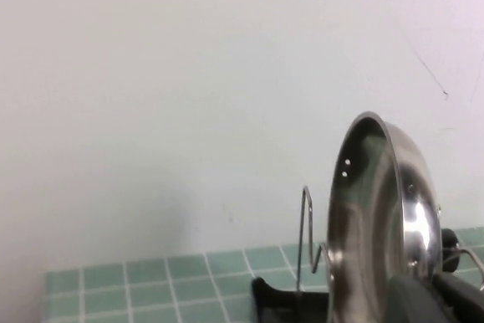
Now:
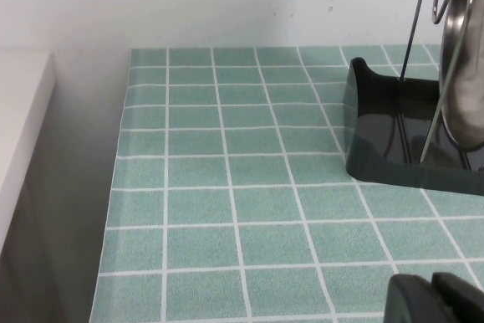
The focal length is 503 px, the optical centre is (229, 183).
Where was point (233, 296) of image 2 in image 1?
out of view
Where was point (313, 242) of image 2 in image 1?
out of view
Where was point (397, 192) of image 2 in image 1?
out of view
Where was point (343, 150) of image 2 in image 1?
out of view
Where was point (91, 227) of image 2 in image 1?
out of view
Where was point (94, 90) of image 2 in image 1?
[7, 313]
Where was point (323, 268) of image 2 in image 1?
out of view
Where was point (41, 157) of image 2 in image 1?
out of view
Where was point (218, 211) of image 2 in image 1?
out of view
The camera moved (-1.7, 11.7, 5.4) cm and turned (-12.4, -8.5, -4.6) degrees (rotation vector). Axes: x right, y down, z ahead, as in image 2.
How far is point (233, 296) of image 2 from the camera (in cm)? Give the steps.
Match in image 1: out of view, so can't triangulate
Estimated depth ≈ 31.9 cm
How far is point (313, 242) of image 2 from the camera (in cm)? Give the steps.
Match in image 1: out of view, so can't triangulate
Estimated depth ≈ 36.0 cm
